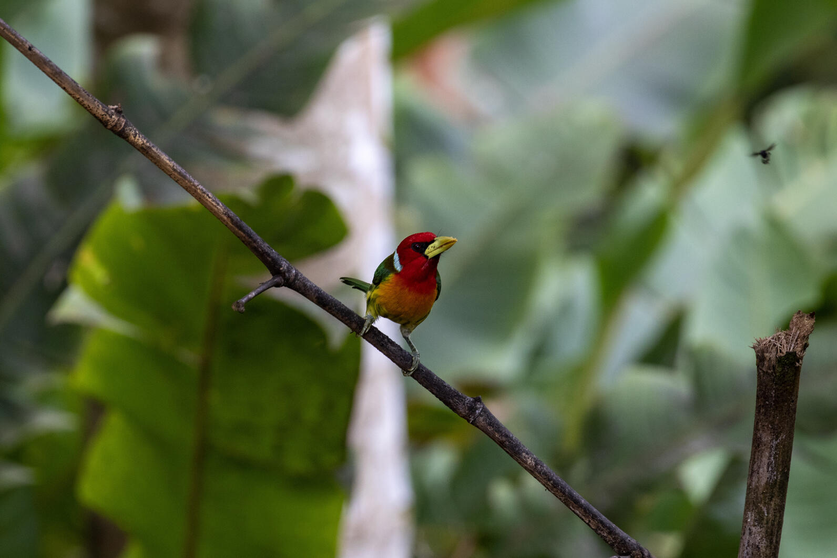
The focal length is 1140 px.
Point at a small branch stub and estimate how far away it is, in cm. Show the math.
Pixel: (257, 292)
Opposite edges: (233, 308), (282, 276)
Size in pixels = √((282 - 233)² + (308 - 276)²) = 59 px
Actual size ≈ 4.2 cm
Distance = focal length · actual size / size in pixels = 1140 · 4.2 / 59 = 81.2 cm
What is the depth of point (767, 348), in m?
0.903
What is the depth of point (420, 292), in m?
0.909
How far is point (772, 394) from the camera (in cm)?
91.1
